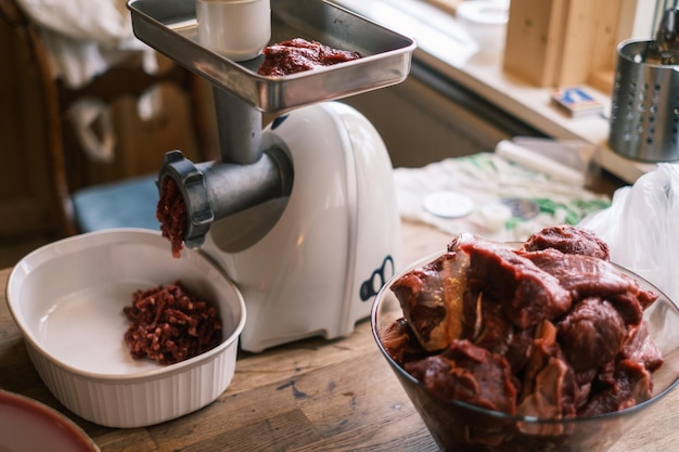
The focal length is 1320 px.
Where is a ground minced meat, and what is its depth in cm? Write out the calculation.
Location: (170, 324)
Endpoints: (127, 318), (220, 328)
Size in pixels = √((220 − 127)² + (328 − 318)²) = 94 px
True size ≈ 8.8 cm
Depth = focal length × true size ÷ size in pixels = 1320 × 8.8 ÷ 94 = 123.6 cm
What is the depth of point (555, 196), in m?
1.556
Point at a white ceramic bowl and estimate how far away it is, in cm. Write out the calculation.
Location: (95, 326)
Endpoints: (13, 270), (228, 385)
Size in pixels = √((228 − 13)² + (385 − 270)²) = 244 px
True size ≈ 23.2 cm
Depth = focal length × true size ÷ size in pixels = 1320 × 23.2 ÷ 244 = 125.5 cm
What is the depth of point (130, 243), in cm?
131.7
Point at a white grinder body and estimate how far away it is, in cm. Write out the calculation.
Location: (315, 230)
Endpoints: (276, 345), (356, 111)
Size in pixels = √((356 − 276)² + (345 − 111)²) = 247 px
True size ≈ 23.9 cm
Depth = focal length × true size ÷ size in pixels = 1320 × 23.9 ÷ 247 = 127.7 cm
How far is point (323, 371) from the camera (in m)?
1.258
